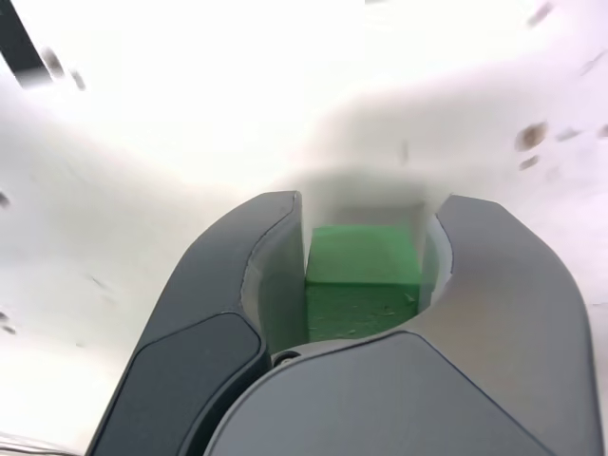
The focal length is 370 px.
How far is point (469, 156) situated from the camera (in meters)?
0.20

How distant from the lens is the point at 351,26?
17.3 cm

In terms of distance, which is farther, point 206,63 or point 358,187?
point 358,187

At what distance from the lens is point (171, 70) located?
0.624ft

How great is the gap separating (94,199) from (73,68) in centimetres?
7.8

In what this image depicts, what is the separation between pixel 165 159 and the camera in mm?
215

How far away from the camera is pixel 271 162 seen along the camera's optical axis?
0.692 feet

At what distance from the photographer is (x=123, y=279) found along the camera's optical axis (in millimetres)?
266

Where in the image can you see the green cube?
(363, 279)

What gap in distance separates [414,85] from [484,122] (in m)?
0.04

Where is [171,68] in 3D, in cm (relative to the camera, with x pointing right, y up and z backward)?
(-6.7, 8.2, -19.0)

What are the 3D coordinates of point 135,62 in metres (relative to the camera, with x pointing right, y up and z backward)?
(-0.085, 0.086, -0.190)

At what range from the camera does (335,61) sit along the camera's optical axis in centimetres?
18.1

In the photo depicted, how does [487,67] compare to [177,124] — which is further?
[177,124]

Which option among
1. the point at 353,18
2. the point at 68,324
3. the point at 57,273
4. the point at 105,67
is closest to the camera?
the point at 353,18

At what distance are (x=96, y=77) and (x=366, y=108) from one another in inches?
5.65

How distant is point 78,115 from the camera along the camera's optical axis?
8.13 inches

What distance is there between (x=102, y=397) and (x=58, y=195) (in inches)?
8.33
